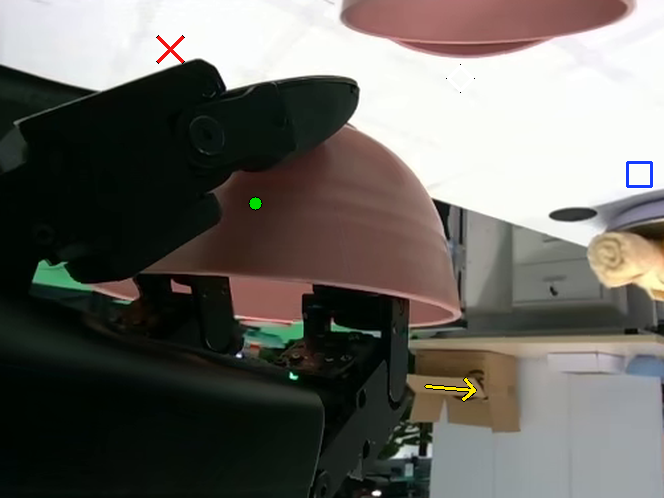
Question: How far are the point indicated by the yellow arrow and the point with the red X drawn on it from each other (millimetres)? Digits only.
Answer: 1968

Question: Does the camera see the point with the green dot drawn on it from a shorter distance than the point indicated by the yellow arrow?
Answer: Yes

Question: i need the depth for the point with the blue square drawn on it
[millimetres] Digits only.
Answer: 552

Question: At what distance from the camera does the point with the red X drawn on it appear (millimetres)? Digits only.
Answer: 406

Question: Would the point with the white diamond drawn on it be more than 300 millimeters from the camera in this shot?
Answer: Yes

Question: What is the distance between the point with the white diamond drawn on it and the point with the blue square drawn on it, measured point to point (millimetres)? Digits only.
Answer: 272

